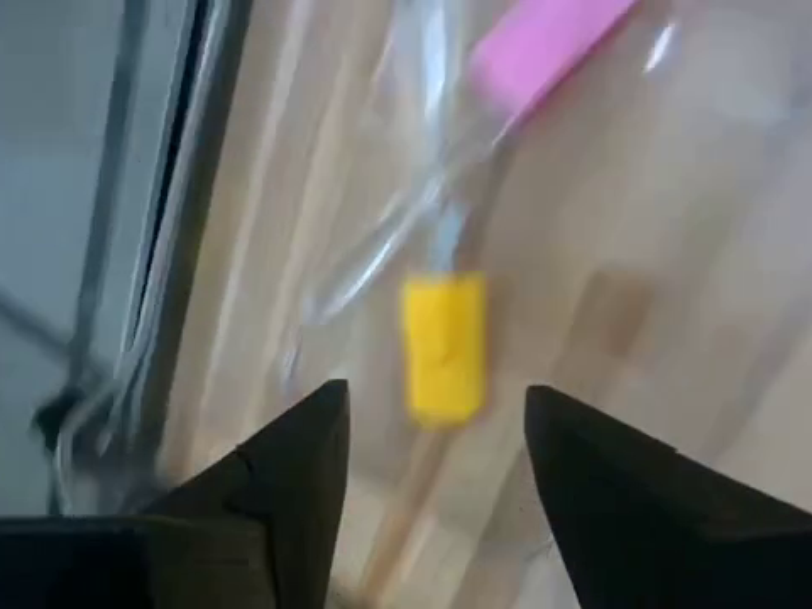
[request] how far ahead along the gripper direction is the small yellow block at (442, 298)
(in cm)
[reply] 10.4 cm.
[request] What lateral offset do the fingertips have to make up to be aligned with the small yellow block? (in cm)
[reply] Right: 1.0 cm.
